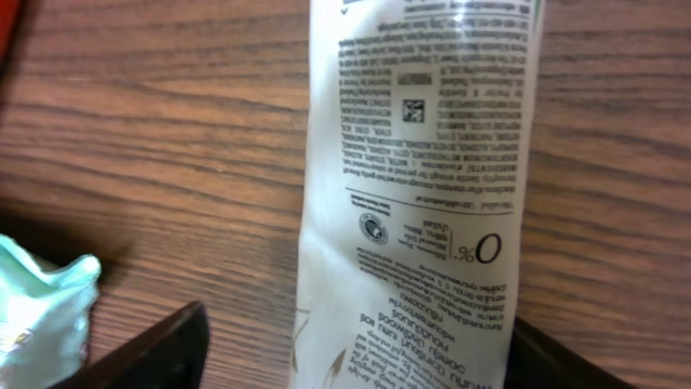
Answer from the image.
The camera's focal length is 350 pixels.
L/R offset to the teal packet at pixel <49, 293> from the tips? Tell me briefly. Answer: Something like 10.4 centimeters to the left.
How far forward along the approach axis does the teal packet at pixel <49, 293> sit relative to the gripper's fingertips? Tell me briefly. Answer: The teal packet at pixel <49, 293>: 2.5 centimeters.
